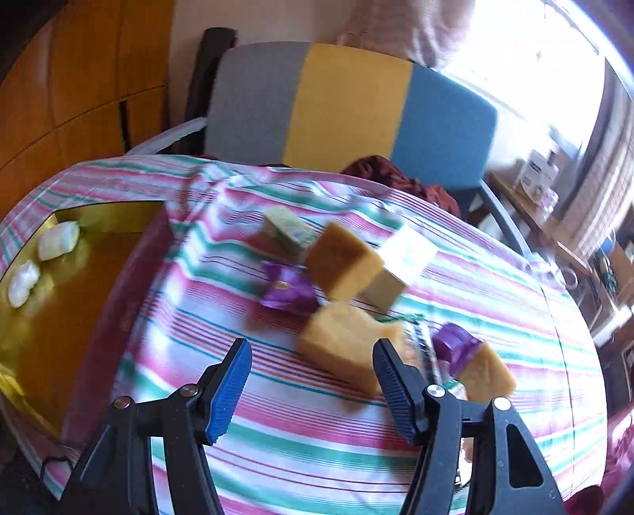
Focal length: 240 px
**Would you mind estimating how wide the yellow sponge block at (342,263) is?**
Approximately 6.8 cm.

**What is the distance between the camera and the yellow sponge block at (342,263)?**
Approximately 21.7 cm.

**depth of the purple wrapper at (291,292)**
Approximately 21.6 cm.

